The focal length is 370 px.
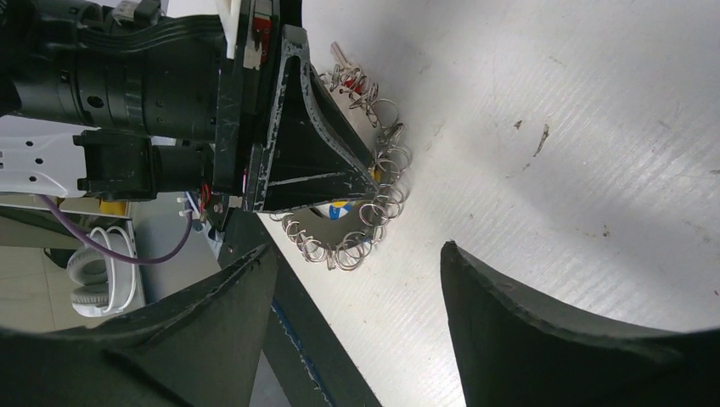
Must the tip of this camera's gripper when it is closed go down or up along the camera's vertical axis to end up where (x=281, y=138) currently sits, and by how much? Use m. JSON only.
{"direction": "up", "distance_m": 0.054}

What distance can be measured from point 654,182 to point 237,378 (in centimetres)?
18.6

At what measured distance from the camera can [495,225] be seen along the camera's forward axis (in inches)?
8.55

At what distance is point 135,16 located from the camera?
0.536ft

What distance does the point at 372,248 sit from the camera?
293 millimetres

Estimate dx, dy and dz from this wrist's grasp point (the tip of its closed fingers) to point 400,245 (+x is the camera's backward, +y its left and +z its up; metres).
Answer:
(-0.122, -0.030, -0.011)

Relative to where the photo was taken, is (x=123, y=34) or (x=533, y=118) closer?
(x=123, y=34)

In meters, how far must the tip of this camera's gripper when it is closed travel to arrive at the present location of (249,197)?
0.08

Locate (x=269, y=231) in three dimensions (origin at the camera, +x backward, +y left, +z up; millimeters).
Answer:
(-403, 100, -28)

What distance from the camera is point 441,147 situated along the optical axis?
24.1 centimetres

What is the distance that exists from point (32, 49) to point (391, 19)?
0.21 m

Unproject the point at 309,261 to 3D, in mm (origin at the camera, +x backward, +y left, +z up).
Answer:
(-349, 49, -52)

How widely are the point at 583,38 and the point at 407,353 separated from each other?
0.742 feet

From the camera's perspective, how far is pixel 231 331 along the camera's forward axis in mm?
96

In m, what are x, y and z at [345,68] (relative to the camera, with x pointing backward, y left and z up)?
(-0.301, 0.013, 0.114)

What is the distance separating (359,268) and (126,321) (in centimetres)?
23.7

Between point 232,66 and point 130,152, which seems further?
point 130,152

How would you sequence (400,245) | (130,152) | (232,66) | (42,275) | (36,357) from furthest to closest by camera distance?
(42,275) → (130,152) → (400,245) → (232,66) → (36,357)

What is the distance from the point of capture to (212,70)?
0.548 ft

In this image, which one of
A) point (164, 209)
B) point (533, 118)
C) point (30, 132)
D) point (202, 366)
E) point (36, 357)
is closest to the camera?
point (36, 357)

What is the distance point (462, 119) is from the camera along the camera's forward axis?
22.9 centimetres

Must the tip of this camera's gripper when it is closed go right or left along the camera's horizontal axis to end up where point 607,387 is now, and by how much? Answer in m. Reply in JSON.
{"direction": "right", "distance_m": 0.037}

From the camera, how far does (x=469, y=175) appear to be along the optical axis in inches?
8.96

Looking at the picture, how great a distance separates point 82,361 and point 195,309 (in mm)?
35

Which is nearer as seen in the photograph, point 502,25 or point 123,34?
point 123,34

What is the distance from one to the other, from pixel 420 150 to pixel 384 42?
3.47 inches

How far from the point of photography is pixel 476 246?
22.7cm
